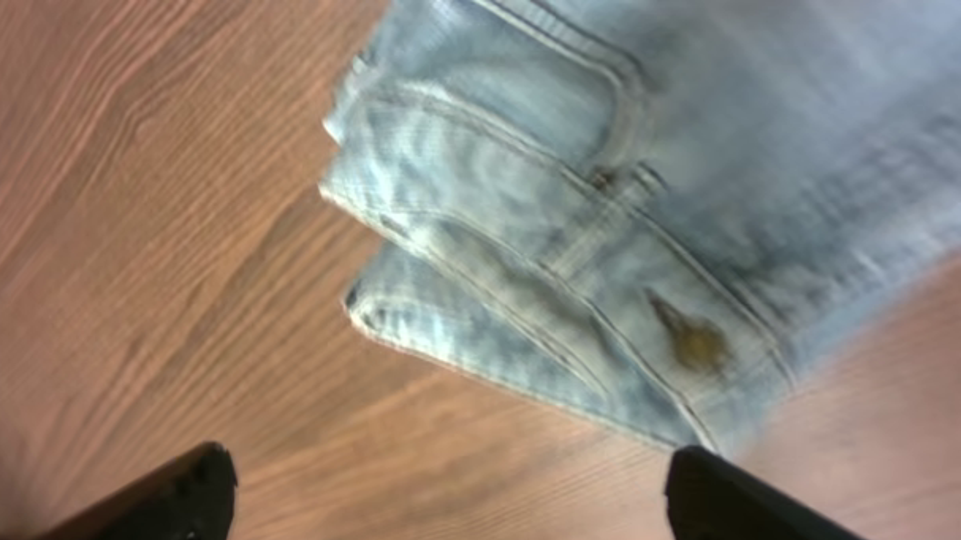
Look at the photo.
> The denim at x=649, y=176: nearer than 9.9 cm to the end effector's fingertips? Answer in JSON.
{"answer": false}
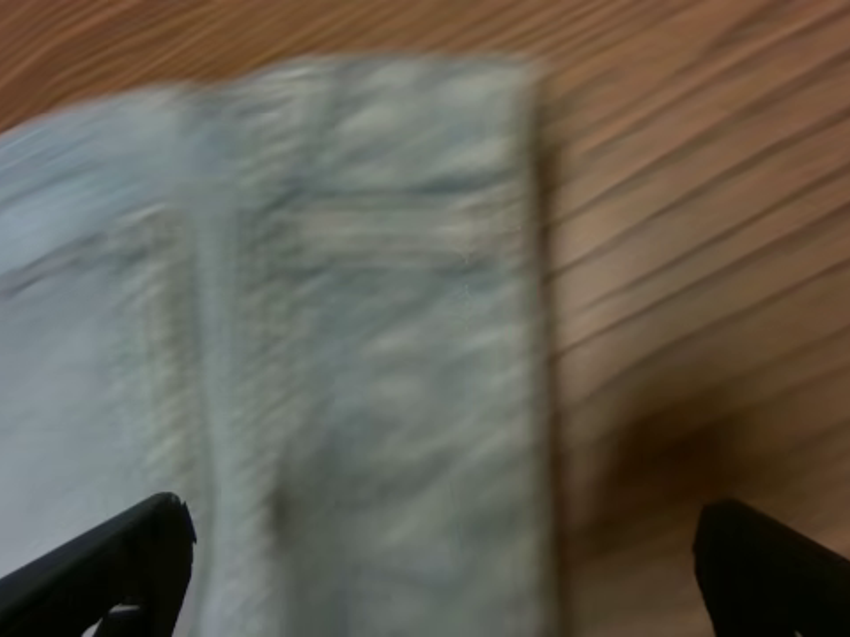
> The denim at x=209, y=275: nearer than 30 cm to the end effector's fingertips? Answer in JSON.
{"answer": true}
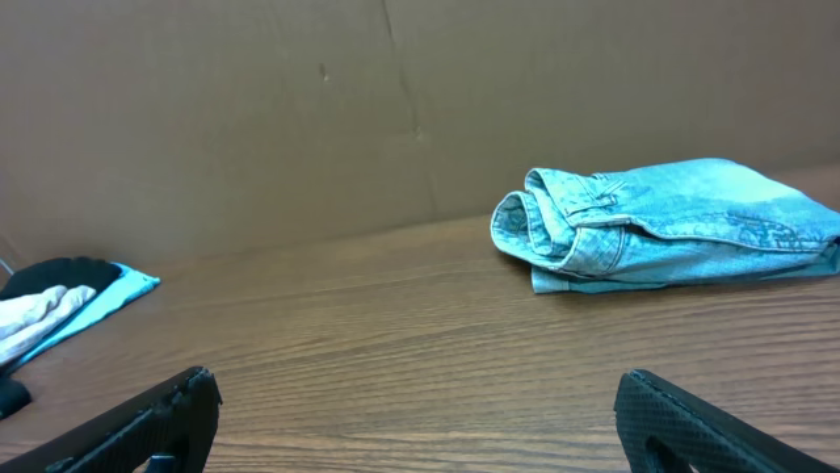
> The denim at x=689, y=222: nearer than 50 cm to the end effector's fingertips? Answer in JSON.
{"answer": true}
